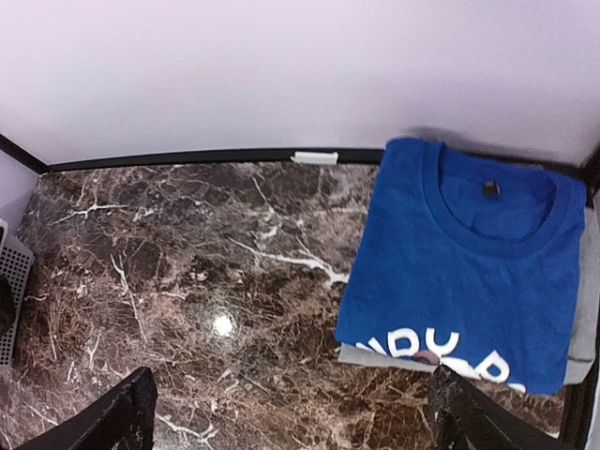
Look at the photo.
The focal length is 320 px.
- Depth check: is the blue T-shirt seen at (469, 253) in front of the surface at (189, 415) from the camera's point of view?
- yes
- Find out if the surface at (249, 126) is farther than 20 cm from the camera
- yes
